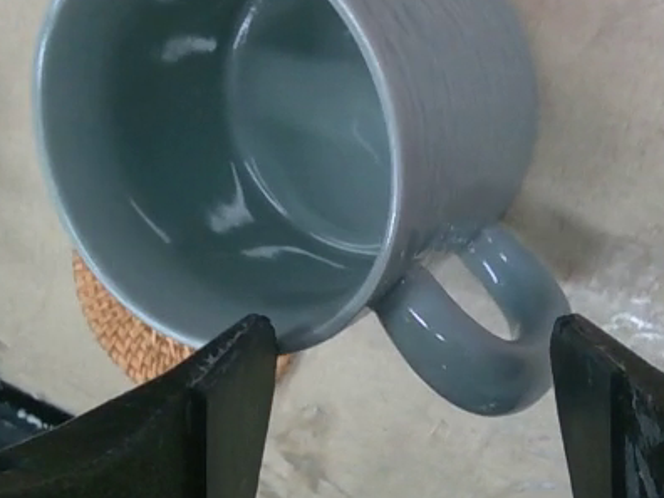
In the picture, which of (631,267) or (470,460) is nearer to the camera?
(631,267)

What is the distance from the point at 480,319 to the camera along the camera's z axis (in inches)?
8.81

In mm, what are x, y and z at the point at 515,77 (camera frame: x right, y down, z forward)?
(47, -44, 183)

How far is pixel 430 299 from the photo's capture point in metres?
0.152

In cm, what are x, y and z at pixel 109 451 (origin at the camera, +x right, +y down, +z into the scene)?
(-2.4, 2.2, 8.2)

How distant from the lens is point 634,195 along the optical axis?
19.3cm

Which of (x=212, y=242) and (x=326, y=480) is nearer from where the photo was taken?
(x=212, y=242)

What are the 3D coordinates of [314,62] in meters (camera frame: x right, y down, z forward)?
(-0.004, -0.054, 0.213)

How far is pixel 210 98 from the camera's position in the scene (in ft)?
0.699

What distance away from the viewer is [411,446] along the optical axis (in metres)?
0.253

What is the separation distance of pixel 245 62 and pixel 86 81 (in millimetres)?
52

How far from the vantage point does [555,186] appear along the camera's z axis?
7.96 inches

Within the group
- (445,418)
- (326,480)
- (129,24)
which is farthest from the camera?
(326,480)

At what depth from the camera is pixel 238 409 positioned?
0.120m

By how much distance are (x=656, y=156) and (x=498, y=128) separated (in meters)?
0.048

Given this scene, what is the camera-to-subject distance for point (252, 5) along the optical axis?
0.209 metres

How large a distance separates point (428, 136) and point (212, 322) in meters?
0.069

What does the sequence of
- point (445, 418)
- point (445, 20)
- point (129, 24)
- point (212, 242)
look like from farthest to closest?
point (445, 418) → point (212, 242) → point (129, 24) → point (445, 20)

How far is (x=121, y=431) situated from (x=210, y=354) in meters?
0.032

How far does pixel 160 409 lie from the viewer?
9.6 cm

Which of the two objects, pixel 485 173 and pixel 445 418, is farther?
pixel 445 418

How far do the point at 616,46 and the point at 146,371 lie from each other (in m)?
0.213
